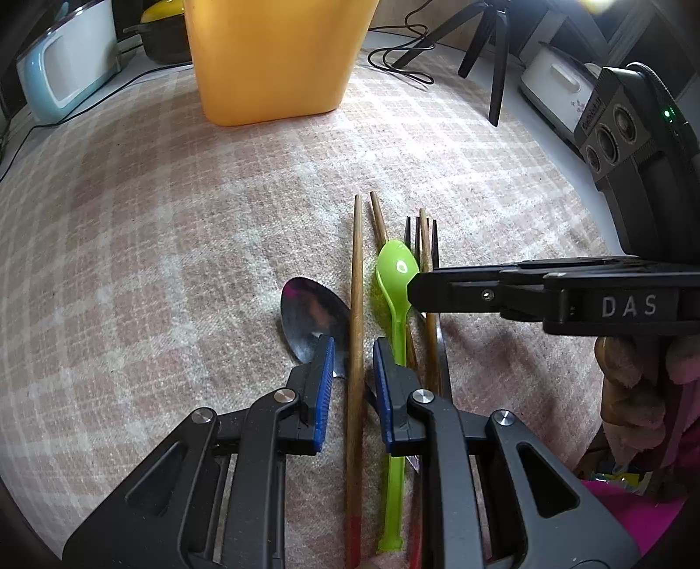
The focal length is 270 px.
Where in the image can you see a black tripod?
[500,57]

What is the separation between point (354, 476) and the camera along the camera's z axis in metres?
0.101

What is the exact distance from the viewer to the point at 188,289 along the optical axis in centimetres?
12.1

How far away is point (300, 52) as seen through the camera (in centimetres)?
12.6

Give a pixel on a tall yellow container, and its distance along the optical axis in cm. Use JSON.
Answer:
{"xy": [271, 57], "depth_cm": 12.2}

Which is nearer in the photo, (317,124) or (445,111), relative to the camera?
(317,124)

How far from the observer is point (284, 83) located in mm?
147

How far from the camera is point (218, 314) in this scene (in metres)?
0.121

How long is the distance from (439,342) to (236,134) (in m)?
0.194

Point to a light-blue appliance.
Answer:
[65, 61]

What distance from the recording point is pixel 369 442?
0.369ft

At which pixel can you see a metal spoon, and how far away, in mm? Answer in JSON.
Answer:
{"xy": [306, 313], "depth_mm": 123}

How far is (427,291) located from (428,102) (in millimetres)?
238

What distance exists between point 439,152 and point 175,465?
0.253 metres

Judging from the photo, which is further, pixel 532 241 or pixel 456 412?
pixel 532 241

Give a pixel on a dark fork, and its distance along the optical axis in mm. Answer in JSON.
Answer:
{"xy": [433, 245], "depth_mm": 160}

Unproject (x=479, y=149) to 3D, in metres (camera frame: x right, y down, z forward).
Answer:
(0.127, -0.126, 0.225)

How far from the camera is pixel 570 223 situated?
224 mm

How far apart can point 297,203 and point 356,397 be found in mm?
112

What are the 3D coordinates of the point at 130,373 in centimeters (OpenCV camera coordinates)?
(-11.2, 4.9, 9.7)

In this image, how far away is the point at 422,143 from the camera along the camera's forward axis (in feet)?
0.670

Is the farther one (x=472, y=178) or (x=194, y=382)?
(x=472, y=178)

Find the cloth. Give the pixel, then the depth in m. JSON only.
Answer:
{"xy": [153, 219], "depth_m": 0.129}
